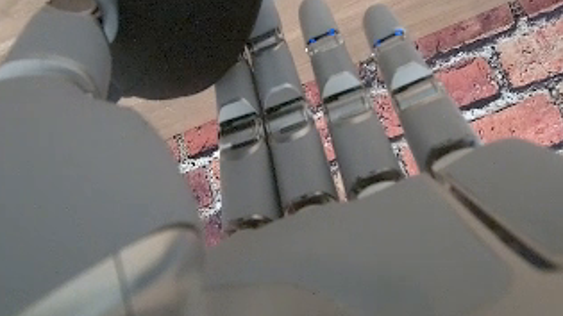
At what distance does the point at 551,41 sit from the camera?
48.3cm

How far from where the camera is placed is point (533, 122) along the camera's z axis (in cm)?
47.8

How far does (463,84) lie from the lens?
50.0cm

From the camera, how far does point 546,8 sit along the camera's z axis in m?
0.488

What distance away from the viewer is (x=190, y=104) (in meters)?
0.470

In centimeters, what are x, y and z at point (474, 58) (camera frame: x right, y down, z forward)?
(23.7, -11.6, 50.0)

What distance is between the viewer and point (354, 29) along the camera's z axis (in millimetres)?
412

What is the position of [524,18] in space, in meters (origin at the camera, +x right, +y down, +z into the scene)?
(0.294, -0.159, 0.491)

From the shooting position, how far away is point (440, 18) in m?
0.475

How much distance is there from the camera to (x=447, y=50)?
50.8 cm

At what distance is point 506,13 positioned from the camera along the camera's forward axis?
1.629 feet
